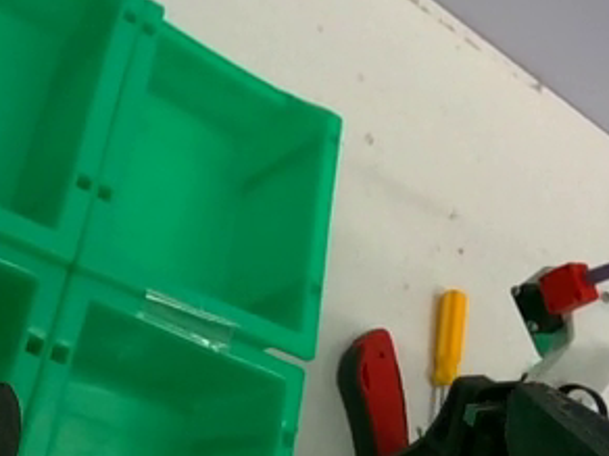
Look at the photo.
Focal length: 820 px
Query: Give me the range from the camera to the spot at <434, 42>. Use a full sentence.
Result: From the lens, the spot at <434, 42> is about 65.1 cm away.
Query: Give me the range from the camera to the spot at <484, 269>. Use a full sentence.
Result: From the lens, the spot at <484, 269> is about 60.4 cm away.
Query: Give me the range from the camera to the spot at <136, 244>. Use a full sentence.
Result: From the lens, the spot at <136, 244> is about 42.0 cm away.
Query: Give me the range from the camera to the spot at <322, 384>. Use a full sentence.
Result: From the lens, the spot at <322, 384> is about 47.4 cm away.
